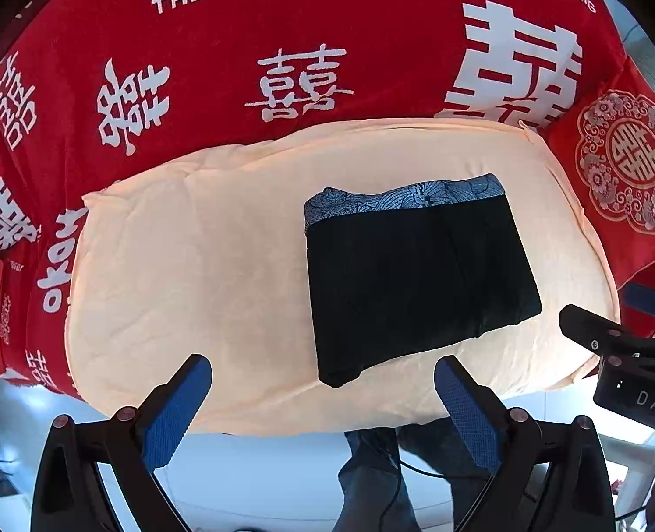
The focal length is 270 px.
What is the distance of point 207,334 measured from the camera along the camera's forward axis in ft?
1.194

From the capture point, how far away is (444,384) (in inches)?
3.97

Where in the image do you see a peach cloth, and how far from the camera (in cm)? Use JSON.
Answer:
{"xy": [188, 259], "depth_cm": 40.3}

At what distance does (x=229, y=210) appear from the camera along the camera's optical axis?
0.432 metres

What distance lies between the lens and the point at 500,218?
29.3 cm

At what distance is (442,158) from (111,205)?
687 mm

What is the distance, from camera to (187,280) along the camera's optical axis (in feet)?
1.284

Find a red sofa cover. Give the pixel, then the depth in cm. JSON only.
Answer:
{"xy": [276, 46], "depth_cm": 33.1}

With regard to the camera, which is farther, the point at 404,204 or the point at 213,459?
the point at 213,459

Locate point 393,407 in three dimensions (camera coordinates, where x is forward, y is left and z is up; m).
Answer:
(0.333, -0.092, -0.195)

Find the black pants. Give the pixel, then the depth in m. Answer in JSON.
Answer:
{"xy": [416, 282], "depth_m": 0.287}

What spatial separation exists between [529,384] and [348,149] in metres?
0.517

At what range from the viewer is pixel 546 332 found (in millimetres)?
322

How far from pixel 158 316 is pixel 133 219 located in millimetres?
219

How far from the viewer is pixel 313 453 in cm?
73.2

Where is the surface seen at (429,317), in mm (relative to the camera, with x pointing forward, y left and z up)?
(275, -110, -55)

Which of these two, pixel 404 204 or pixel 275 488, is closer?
pixel 404 204

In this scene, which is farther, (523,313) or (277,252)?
(277,252)

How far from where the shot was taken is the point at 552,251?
35.2 cm

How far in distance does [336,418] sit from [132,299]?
1.267 feet
